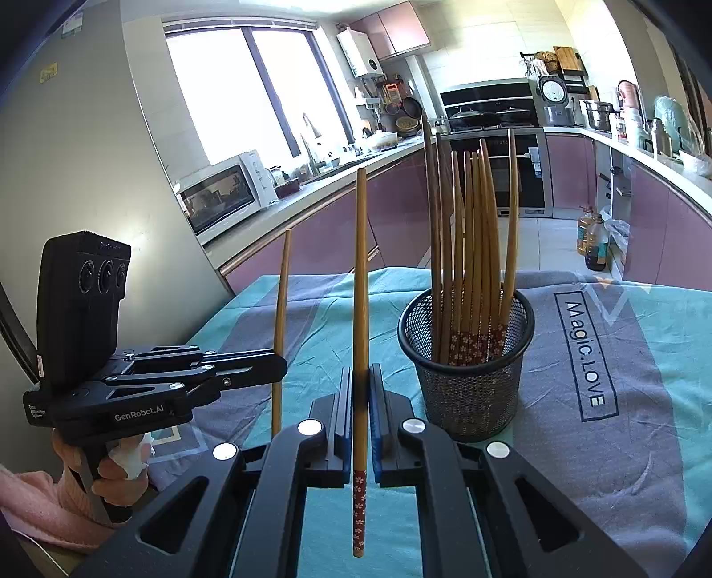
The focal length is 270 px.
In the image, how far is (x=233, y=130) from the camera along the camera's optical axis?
49.59 inches

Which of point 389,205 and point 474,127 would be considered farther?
point 474,127

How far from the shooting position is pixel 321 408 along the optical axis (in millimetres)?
95

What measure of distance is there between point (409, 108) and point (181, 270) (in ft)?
9.025

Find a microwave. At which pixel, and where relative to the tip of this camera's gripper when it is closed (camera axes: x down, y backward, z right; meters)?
[227,193], offset (-0.457, -0.725, -0.480)

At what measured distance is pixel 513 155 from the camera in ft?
0.506

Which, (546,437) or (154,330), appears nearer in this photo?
(546,437)

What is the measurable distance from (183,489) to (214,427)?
0.922ft

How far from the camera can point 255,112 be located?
134.8cm

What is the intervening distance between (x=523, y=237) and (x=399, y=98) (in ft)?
6.043

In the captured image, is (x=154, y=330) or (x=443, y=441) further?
(x=154, y=330)

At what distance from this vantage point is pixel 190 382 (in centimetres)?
12.1

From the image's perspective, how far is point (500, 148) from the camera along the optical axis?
172.3cm

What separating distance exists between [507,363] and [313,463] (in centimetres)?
11.0

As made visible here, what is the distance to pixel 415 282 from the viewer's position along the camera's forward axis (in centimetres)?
37.1

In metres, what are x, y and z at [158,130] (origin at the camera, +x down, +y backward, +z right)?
(-0.808, -0.785, -0.907)

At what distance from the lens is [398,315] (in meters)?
0.338

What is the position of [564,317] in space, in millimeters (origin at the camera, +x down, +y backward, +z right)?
(10, -237, 226)
